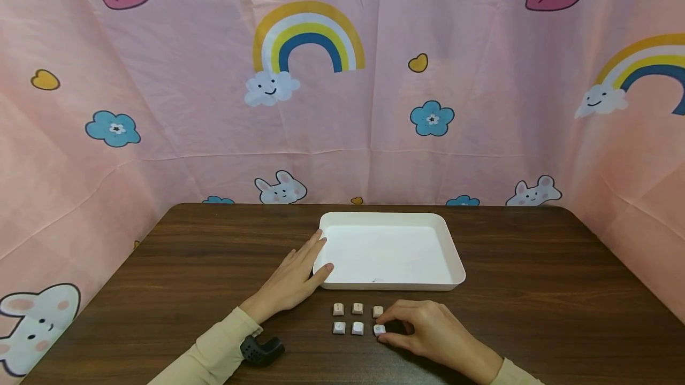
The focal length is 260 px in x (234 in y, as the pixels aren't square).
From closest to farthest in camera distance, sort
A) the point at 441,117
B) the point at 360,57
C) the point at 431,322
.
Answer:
1. the point at 431,322
2. the point at 360,57
3. the point at 441,117

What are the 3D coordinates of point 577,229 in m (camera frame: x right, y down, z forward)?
(0.526, 0.098, 0.601)

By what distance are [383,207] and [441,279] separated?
23.1 cm

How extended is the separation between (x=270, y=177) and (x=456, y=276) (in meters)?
0.453

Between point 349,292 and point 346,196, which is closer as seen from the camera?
point 349,292

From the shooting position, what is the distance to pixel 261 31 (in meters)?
0.403

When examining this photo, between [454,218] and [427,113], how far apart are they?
0.916 ft

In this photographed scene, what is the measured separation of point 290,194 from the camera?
0.639 m

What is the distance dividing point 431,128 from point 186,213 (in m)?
0.612

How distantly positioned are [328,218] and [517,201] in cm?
48.0

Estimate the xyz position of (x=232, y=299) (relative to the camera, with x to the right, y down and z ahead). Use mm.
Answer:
(-208, 209, 447)

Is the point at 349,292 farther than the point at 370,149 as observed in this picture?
No

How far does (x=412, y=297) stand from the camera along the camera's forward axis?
1.467 feet

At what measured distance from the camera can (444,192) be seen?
63.6 centimetres

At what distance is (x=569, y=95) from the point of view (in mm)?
463

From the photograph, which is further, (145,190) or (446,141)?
(145,190)

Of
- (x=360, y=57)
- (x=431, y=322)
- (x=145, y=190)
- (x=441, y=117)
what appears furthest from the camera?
(x=145, y=190)

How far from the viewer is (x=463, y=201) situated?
2.135 feet

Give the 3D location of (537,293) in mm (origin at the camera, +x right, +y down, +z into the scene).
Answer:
(335, 205, 466)

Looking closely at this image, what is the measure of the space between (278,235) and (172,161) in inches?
11.93

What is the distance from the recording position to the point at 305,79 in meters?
0.457

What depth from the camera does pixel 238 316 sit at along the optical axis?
36.4 cm

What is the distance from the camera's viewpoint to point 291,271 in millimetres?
429
